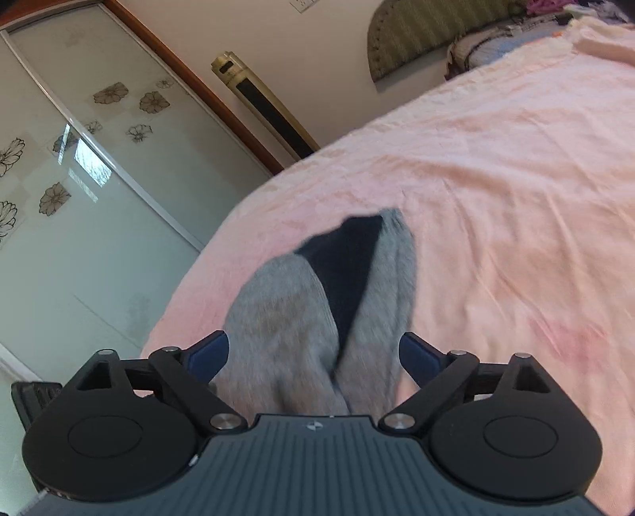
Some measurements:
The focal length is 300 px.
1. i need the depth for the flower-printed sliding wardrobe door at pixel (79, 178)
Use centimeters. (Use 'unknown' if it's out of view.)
75.2 centimetres.
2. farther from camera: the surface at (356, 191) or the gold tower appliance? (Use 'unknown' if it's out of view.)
The gold tower appliance.
